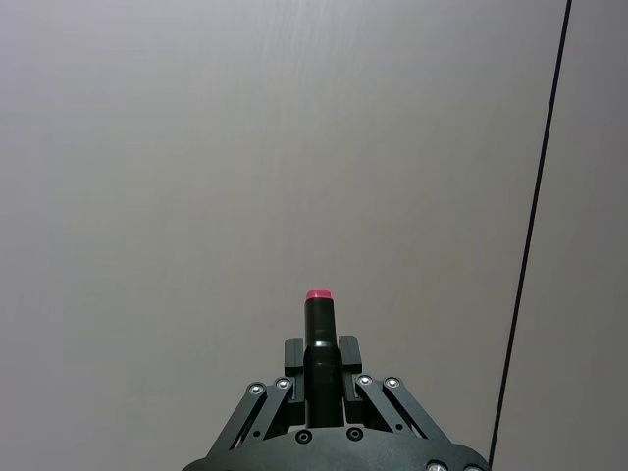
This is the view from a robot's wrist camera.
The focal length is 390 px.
Of pixel (324,450) and pixel (314,334), nearest the camera position is pixel (324,450).
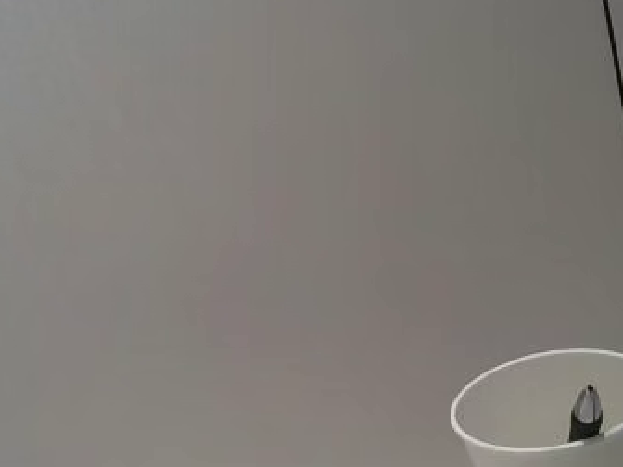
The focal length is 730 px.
Of pixel (342,43) and pixel (618,62), nearest the camera position is pixel (342,43).
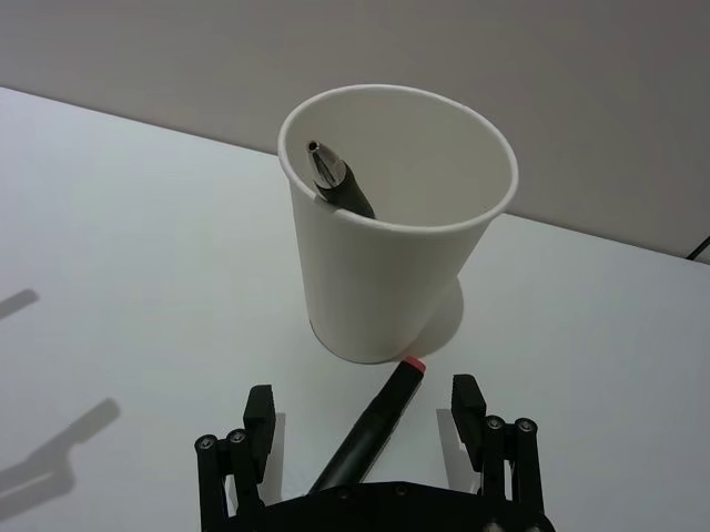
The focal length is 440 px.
Of pixel (227,385) and pixel (666,253), nearest the camera position is pixel (227,385).
